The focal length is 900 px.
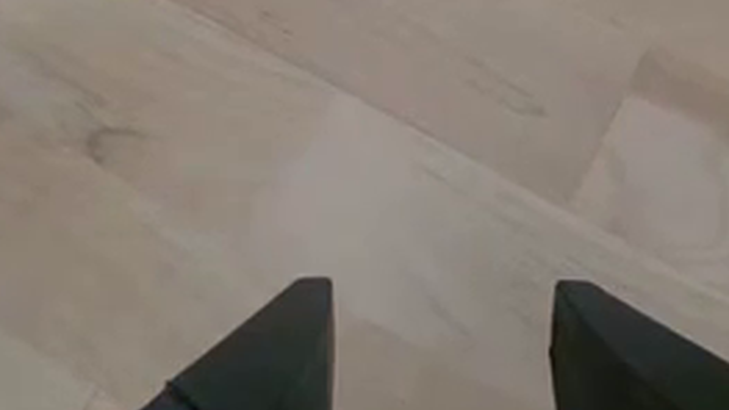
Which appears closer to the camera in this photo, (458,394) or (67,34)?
(458,394)

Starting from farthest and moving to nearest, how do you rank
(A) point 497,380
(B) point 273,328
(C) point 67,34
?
1. (C) point 67,34
2. (A) point 497,380
3. (B) point 273,328

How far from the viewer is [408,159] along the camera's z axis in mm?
221

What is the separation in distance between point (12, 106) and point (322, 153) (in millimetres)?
85

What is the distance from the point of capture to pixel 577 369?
0.318 ft

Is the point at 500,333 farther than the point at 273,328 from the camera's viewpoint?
Yes

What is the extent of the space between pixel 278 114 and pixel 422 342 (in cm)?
6.7

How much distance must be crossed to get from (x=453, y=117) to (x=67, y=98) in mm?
101

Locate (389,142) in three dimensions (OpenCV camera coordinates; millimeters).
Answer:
(6, -16, 222)

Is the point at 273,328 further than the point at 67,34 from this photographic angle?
No

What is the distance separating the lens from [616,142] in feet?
0.709

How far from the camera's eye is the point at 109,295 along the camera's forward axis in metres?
0.224

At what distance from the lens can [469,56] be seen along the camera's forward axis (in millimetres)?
224

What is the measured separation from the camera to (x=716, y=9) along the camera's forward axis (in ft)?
0.716

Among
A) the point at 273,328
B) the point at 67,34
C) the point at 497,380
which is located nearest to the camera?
the point at 273,328

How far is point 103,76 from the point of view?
9.21 inches

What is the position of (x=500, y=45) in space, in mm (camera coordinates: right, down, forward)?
(34, -40, 223)

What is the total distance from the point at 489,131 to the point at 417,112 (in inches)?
0.73

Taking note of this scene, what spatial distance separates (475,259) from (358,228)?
1.15 inches

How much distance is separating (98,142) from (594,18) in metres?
0.130

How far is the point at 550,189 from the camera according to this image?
0.216 meters

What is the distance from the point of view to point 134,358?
0.221m

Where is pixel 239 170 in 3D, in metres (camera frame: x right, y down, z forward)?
(-0.031, -0.009, 0.226)
